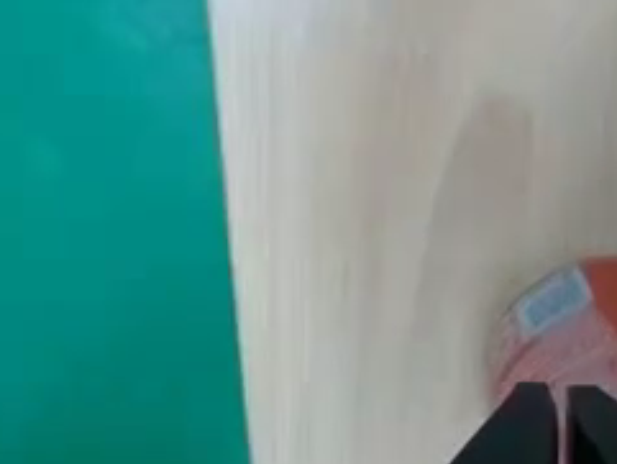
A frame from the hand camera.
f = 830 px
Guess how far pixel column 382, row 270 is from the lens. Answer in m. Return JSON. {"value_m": 0.189}
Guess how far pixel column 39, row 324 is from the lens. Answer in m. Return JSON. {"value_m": 0.253}
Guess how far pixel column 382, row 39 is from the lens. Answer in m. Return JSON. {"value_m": 0.175}
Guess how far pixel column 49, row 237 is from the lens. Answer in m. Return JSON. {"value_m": 0.245}
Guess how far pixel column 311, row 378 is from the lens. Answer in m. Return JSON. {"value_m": 0.199}
